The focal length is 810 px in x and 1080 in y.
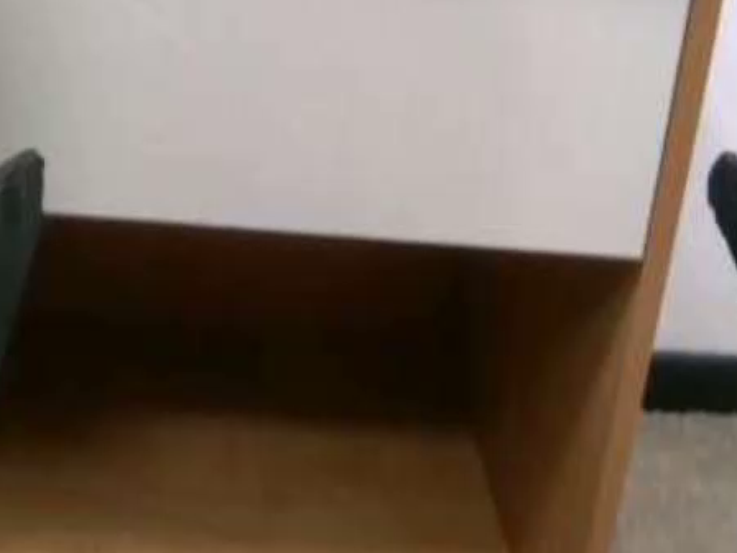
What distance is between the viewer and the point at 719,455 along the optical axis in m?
0.774

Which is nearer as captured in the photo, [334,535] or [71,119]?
[71,119]

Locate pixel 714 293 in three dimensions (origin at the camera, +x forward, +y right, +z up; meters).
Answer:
(0.767, 0.314, -0.009)

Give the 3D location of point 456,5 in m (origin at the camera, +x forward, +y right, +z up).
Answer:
(0.316, 0.035, 0.081)

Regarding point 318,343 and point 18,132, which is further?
point 318,343

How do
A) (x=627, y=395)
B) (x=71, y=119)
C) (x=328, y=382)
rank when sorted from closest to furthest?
1. (x=71, y=119)
2. (x=627, y=395)
3. (x=328, y=382)

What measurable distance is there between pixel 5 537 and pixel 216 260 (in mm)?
233

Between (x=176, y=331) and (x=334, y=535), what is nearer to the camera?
(x=334, y=535)

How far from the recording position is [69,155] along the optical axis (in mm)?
325

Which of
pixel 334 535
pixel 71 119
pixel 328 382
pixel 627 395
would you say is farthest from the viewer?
pixel 328 382

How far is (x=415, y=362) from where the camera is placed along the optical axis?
68.1 centimetres

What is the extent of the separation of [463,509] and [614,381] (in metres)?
0.194

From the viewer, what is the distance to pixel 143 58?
0.312 meters

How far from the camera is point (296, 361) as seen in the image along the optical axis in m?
0.662

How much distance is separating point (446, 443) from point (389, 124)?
12.65 inches

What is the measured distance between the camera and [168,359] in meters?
0.645

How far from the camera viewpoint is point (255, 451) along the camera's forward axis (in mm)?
587

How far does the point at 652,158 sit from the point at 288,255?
1.231ft

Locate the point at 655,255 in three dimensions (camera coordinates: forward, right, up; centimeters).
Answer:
(36.7, 12.6, 0.8)

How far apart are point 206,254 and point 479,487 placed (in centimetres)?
25.7

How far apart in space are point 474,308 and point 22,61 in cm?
40.3

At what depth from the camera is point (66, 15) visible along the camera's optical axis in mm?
303

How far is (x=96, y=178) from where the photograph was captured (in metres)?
0.329
